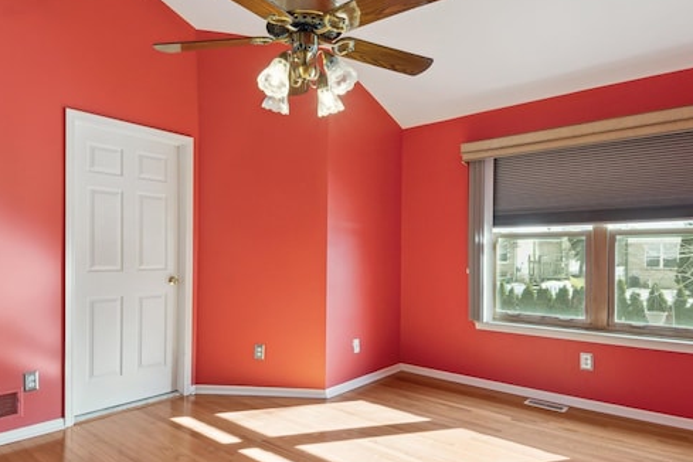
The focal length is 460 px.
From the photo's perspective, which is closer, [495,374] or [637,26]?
[637,26]

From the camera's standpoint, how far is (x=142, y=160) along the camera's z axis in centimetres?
345

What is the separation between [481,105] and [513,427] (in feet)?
8.34

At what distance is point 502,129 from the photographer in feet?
12.9

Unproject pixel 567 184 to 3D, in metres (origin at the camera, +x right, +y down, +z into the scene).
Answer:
(1.69, -0.35, 3.62)

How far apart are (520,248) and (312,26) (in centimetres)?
289

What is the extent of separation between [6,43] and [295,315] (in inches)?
102

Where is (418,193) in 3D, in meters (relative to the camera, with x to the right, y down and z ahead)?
(0.69, -0.35, 4.45)

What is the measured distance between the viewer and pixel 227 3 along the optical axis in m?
3.35

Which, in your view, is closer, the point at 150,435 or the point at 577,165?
the point at 150,435

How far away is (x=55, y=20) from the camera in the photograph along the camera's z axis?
298 centimetres

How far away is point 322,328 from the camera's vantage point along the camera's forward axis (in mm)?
3628

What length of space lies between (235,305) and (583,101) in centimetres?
309

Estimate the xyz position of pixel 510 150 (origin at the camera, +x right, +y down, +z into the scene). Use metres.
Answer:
(1.32, -0.64, 3.80)

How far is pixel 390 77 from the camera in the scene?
12.9ft

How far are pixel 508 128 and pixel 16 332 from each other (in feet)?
12.6

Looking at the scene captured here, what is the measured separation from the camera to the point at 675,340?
10.3 ft

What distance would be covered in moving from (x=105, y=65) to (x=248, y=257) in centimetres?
169

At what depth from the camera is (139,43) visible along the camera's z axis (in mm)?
3402

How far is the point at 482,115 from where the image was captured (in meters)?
4.04
